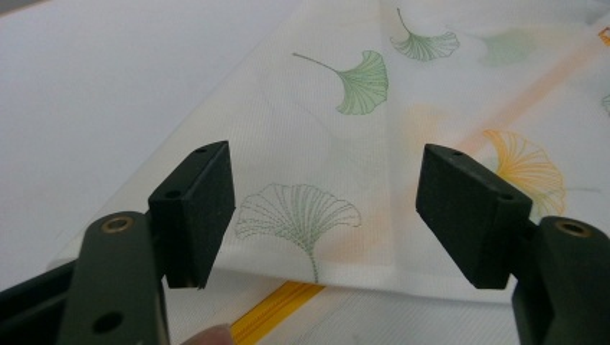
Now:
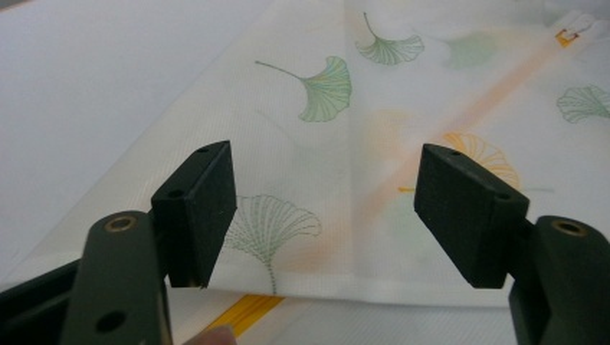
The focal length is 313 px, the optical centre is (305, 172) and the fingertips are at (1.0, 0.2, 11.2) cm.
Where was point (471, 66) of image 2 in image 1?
[508, 64]
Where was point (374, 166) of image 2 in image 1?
[413, 159]
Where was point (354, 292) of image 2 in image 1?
[395, 284]
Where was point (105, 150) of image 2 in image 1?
[143, 139]
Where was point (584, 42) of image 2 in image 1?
out of view
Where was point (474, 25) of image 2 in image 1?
[511, 22]
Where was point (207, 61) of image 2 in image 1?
[243, 53]
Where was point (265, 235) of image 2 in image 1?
[306, 223]
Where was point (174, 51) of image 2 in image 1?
[209, 44]
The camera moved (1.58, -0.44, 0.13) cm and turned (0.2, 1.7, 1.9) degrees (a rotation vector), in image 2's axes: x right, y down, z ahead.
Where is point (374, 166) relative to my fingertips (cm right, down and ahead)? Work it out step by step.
In image 1: (413, 159)
Lens distortion: small
Corrected for the turn = (413, 159) rotated by (-0.2, -1.7, -1.9) degrees = (402, 157)
Parallax in x = 402 - 374 = 28 px
Pixels from centre = 402 - 305 = 97 px
Depth = (focal length × move right - pixels from centre × move ahead) / parallax = (313 × 1.58 - 97 × 0.13) / 28 = (494.54 - 12.61) / 28 = 481.93 / 28 = 17.2 cm
Right of the camera = (x - centre x) × depth / focal length = (374 - 305) × 17.2 / 313 = 3.8 cm
Down from the camera = (y - centre y) × depth / focal length = (166 - 172) × 17.2 / 313 = -0.3 cm
Offset = (right, down, depth) - fingertips = (3.8, -0.3, 17.2) - (1.0, 0.2, 11.2) = (2.8, -0.5, 6.0) cm
Between the fingers? no
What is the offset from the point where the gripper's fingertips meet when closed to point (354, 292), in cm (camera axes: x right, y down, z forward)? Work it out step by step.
In image 1: (395, 284)
Lens distortion: small
Corrected for the turn = (395, 284) rotated by (-0.2, -1.7, -1.9) degrees = (389, 281)
Parallax in x = 389 - 354 = 35 px
Pixels from centre = 389 - 305 = 84 px
Depth = (focal length × move right - pixels from centre × move ahead) / parallax = (313 × 1.58 - 84 × 0.13) / 35 = (494.54 - 10.92) / 35 = 483.62 / 35 = 13.8 cm
Right of the camera = (x - centre x) × depth / focal length = (354 - 305) × 13.8 / 313 = 2.2 cm
Down from the camera = (y - centre y) × depth / focal length = (292 - 172) × 13.8 / 313 = 5.3 cm
Offset = (right, down, depth) - fingertips = (2.2, 5.3, 13.8) - (1.0, 0.2, 11.2) = (1.2, 5.1, 2.6) cm
Between the fingers? no
